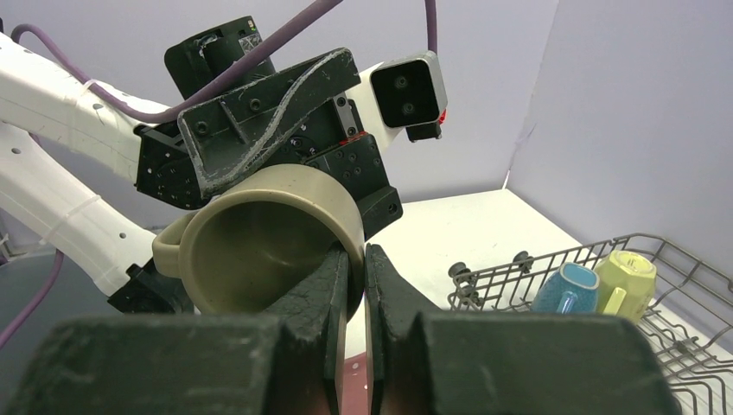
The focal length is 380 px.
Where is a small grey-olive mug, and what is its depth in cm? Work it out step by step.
Position in the image: (243, 248)
Endpoints: (152, 248), (362, 230)
Apparent size = sqrt((362 - 152)^2 + (248 - 230)^2) = 211 px
Real size: about 8.1 cm
Distance from the camera = focal length * real size / apparent size = 380 * 8.1 / 211 = 14.6 cm
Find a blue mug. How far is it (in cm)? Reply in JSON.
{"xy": [566, 296], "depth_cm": 49.4}
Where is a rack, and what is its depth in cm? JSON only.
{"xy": [685, 326], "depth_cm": 59.7}
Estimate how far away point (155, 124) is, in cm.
29.1
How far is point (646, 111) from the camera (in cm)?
64.2
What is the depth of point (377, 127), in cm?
26.1
